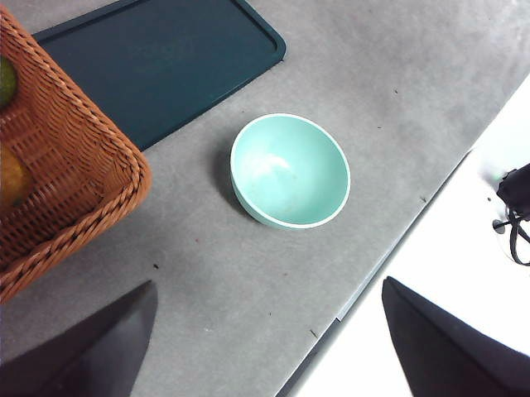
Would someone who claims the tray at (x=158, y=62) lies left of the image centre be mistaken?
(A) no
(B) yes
A
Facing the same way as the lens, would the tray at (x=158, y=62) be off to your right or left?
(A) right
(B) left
B
